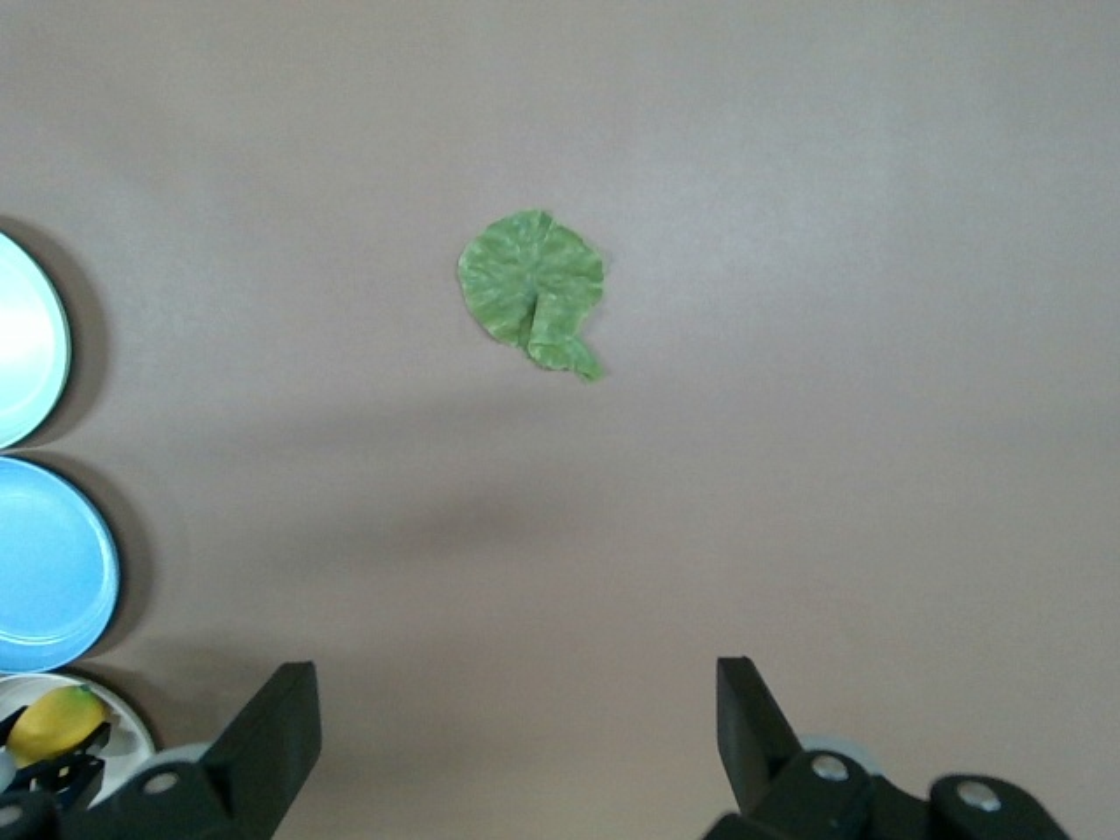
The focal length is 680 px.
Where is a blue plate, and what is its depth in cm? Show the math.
Position in the image: (60, 573)
Edge pixels: (59, 476), (59, 665)
Span in the image = 665 - 476 = 189 px
Actual span ≈ 17.2 cm
Depth = focal length · actual span / span in the image = 680 · 17.2 / 189 = 61.9 cm
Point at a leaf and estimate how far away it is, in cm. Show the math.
Position in the image: (531, 279)
Edge pixels: (511, 343), (582, 241)
Span in the image = √((582 - 511)² + (343 - 241)²) = 124 px
Actual span ≈ 9.9 cm
Depth = focal length · actual span / span in the image = 680 · 9.9 / 124 = 54.3 cm
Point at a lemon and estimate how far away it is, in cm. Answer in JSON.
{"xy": [67, 713], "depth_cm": 57.8}
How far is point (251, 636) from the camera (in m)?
0.609
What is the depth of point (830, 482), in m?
0.565
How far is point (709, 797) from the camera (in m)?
0.619
